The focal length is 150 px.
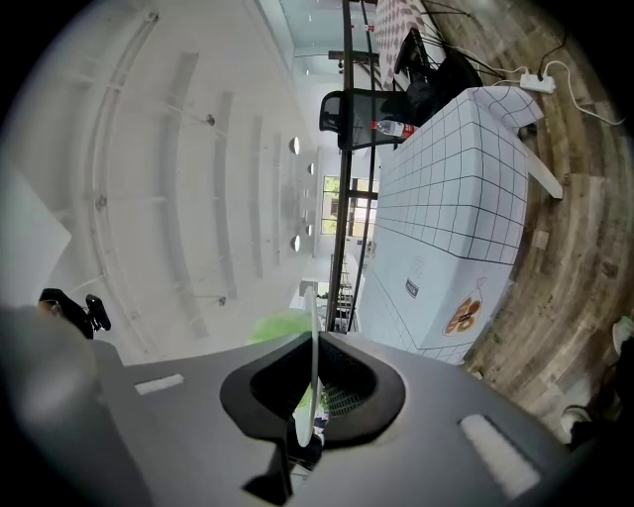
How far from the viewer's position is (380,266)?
2.746 ft

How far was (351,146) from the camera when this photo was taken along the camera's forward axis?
2.676 ft

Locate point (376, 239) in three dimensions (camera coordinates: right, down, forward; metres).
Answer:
(0.391, -0.113, 0.961)

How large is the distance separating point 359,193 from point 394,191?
41.2 centimetres

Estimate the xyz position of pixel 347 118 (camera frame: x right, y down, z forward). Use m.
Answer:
(0.189, -0.907, 0.773)

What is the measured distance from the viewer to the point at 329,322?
56.94 inches

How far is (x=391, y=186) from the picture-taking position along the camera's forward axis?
74.0 centimetres

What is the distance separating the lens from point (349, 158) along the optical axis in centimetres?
99.8

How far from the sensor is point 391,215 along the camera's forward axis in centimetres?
72.9

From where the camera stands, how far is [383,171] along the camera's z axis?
0.87 m

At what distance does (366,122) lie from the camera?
74.7cm

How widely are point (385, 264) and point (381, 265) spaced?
58mm

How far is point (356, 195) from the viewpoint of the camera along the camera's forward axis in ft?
3.55

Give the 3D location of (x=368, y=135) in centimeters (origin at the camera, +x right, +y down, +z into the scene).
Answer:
(31.0, -75.8, 76.5)
